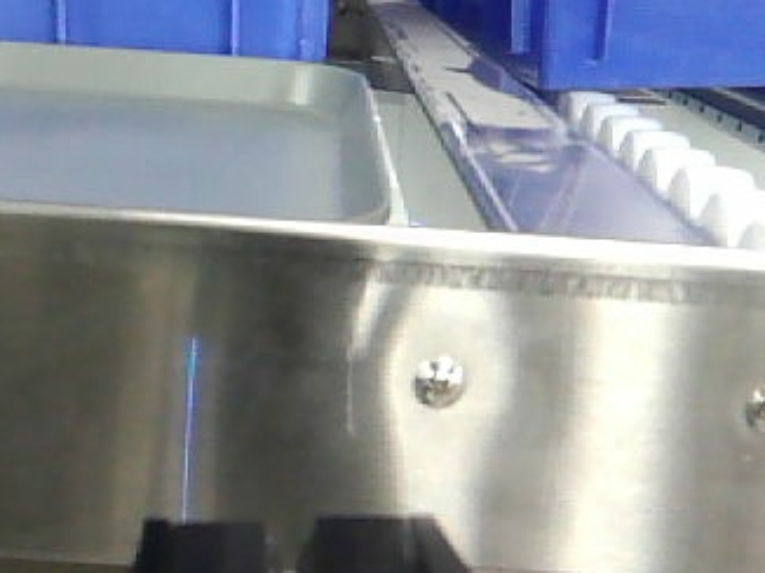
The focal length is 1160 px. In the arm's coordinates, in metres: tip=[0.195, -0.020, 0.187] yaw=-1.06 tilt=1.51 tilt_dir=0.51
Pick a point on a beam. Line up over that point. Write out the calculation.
Beam: pixel (228, 391)
Where the gripper would land: (277, 571)
Error right in the picture ~ -0.007 m
Error up in the picture ~ 0.085 m
Picture right, in the arm's axes = (cos(yaw), sin(yaw)) = (cos(-1.06), sin(-1.06)) = (0.489, -0.872)
Picture up, in the arm's axes = (-sin(yaw), cos(yaw)) = (0.872, 0.489)
Move = error right * picture right + error up * picture up = -0.007 * (0.489, -0.872) + 0.085 * (0.872, 0.489) = (0.071, 0.048) m
Target = tip + move = (0.195, -0.020) + (0.071, 0.048) = (0.266, 0.028) m
Distance to move = sqrt(0.071**2 + 0.048**2) = 0.086 m
Lined up before moving (within 0.02 m)? 0.086 >= 0.02, so no
